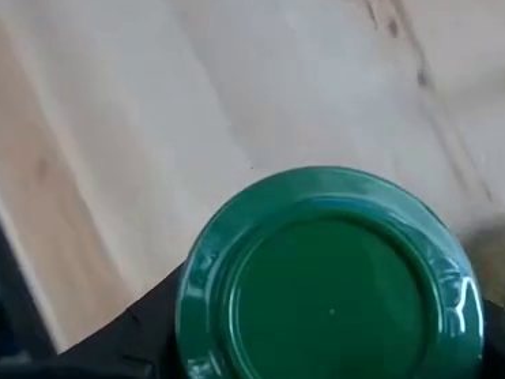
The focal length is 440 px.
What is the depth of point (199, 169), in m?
0.218
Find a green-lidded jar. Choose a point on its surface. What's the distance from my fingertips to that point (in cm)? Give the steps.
Where the fingertips would meet: at (303, 274), depth ≈ 10.9 cm
Green-lidded jar: at (330, 318), depth ≈ 6.5 cm
Forward = object depth - fingertip depth = 6.5 - 10.9 = -4.4 cm
Right of the fingertips ≈ 0.0 cm
Down from the fingertips ≈ -0.1 cm
Total distance = √(forward² + right² + down²) = √((-4.4)² + 0.0² + (-0.1)²) = 4.4 cm
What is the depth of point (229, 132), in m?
0.214
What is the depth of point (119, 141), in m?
0.227
